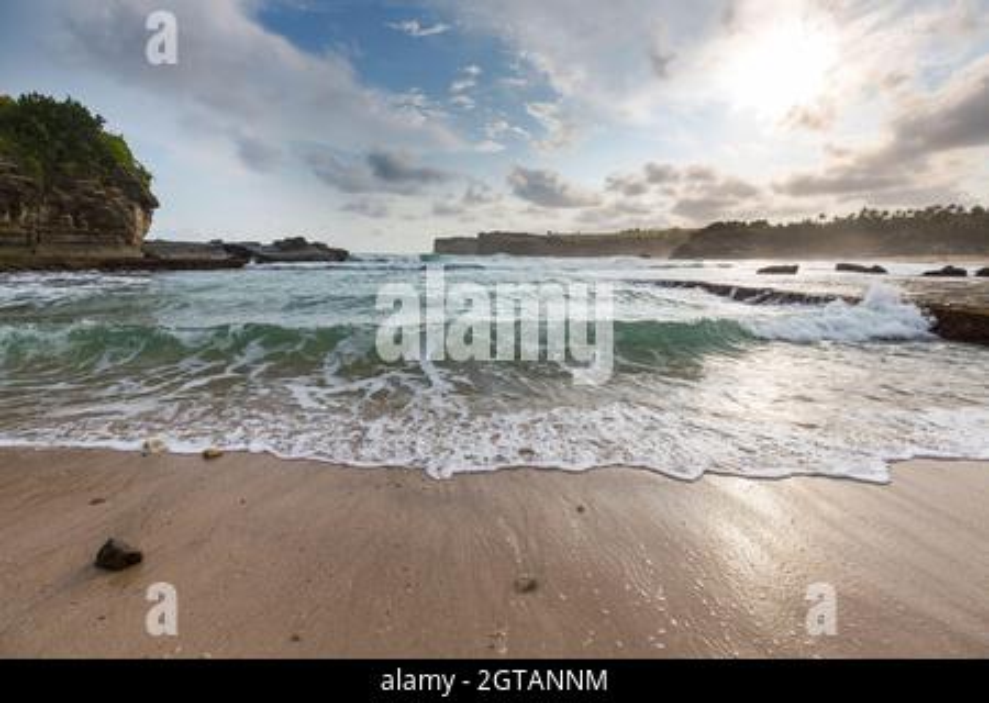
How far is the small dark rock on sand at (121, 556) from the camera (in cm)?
238.5
